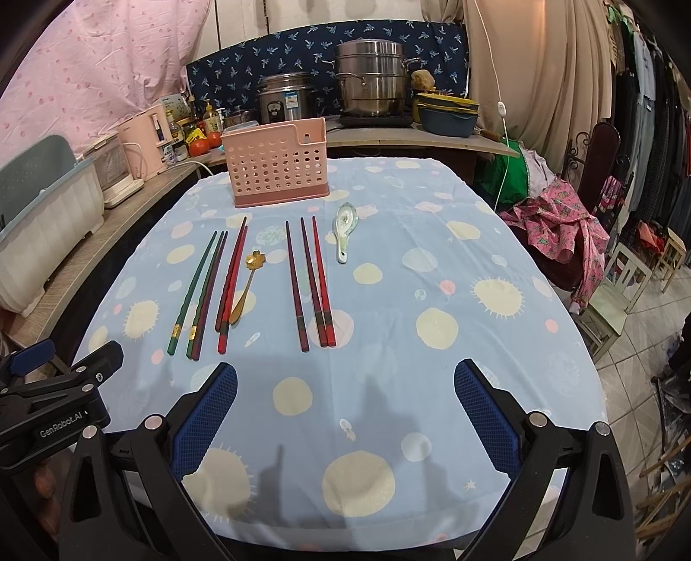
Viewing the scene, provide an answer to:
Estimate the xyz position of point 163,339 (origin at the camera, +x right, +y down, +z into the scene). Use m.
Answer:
(-0.212, 0.057, 0.252)

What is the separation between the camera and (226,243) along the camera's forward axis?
1.246 ft

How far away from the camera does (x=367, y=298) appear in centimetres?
28.5

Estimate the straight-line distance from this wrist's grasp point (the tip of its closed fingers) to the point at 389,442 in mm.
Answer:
98

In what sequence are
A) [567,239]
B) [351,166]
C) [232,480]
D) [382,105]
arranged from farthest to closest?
[382,105], [567,239], [351,166], [232,480]

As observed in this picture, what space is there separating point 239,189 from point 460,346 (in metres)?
0.445

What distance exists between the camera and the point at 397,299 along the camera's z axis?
0.282 meters

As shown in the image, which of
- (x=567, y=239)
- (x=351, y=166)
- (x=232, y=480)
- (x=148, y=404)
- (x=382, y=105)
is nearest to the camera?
(x=232, y=480)

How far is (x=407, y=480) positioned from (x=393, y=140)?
0.822 meters

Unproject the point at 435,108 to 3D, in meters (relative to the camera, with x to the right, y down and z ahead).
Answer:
(0.293, -0.605, 0.710)

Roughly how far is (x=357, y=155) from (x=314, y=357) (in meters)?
0.758

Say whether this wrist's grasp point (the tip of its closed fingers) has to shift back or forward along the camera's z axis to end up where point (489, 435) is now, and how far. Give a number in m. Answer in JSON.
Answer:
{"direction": "back", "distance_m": 0.055}

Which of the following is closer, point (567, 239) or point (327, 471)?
point (327, 471)

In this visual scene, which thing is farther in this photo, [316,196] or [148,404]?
[316,196]

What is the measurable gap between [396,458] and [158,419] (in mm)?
166

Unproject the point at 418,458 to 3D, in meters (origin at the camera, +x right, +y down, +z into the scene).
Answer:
(0.053, 0.126, 0.166)

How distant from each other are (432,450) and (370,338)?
118mm

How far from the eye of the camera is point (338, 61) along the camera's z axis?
2.406 ft

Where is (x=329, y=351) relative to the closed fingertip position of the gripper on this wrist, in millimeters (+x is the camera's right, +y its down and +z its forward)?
(-17, 20, 111)

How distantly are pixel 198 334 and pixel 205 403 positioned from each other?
0.210m

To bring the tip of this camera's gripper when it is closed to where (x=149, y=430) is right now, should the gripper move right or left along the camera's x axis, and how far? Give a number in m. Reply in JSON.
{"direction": "left", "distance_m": 0.062}

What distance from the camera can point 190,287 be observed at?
313 mm

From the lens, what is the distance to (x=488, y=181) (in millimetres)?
892

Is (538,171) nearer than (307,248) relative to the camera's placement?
No

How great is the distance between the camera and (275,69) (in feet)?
3.089

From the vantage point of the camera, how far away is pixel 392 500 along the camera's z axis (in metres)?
0.144

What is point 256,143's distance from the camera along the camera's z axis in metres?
0.386
